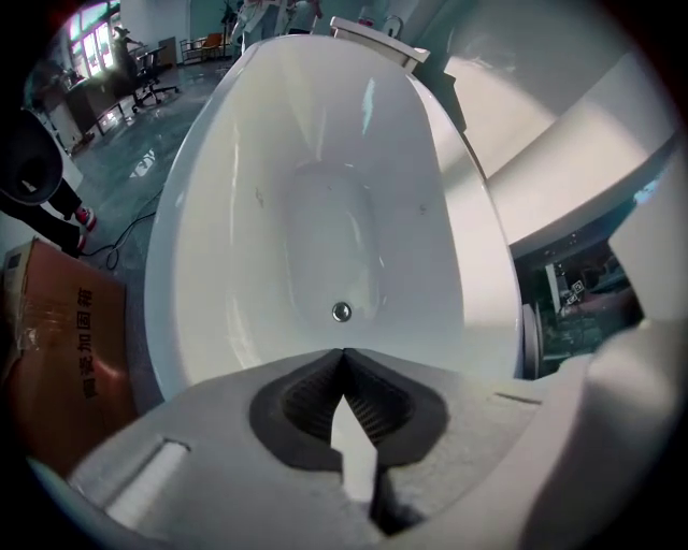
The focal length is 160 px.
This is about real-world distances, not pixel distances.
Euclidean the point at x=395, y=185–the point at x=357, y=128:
11.8 inches.
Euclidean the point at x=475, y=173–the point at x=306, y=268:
24.7 inches.
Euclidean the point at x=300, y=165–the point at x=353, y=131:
10.8 inches.
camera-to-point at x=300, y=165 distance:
25.0 inches.
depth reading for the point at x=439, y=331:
17.4 inches.
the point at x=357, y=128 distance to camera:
21.7 inches.
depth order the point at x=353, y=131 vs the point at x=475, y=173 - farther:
The point at x=353, y=131.
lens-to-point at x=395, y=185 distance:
23.7 inches.
